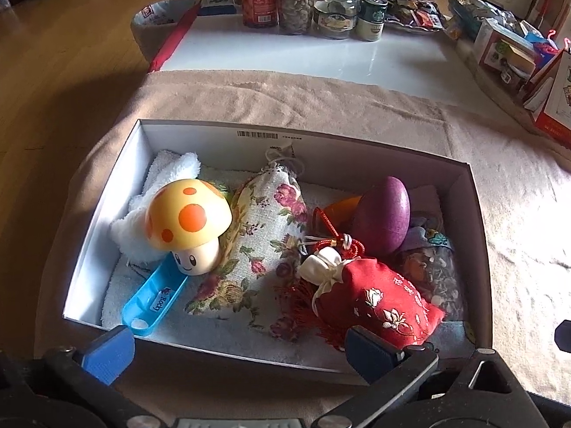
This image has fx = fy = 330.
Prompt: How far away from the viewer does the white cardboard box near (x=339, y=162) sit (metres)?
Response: 0.305

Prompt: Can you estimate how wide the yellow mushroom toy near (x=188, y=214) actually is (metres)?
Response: 0.065

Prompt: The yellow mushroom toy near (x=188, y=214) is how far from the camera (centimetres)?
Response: 21.8

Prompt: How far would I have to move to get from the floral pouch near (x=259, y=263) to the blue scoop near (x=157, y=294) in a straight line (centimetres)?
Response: 8.6

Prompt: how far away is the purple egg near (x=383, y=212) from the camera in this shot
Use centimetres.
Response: 24.2

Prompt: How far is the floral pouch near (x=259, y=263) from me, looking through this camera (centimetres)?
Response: 24.9

